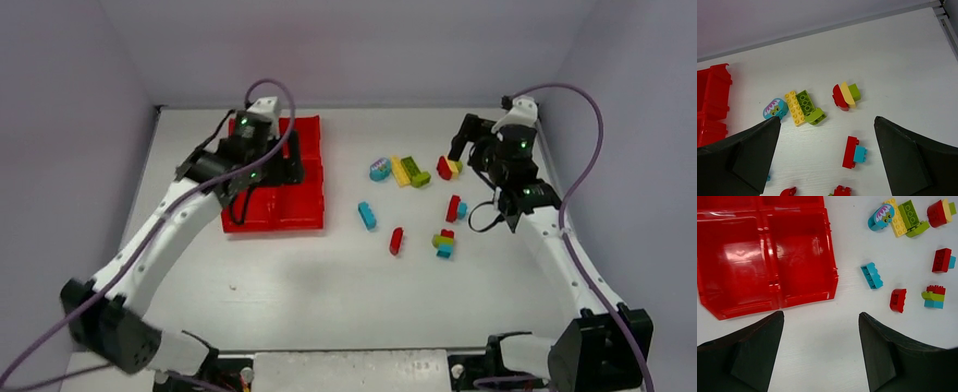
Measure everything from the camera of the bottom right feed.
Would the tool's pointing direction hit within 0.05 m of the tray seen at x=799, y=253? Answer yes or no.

No

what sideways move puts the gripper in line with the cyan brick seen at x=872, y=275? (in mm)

Right by 113 mm

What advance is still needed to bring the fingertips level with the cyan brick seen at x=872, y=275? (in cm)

19.5 cm

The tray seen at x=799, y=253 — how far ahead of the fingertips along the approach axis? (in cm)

22.5 cm

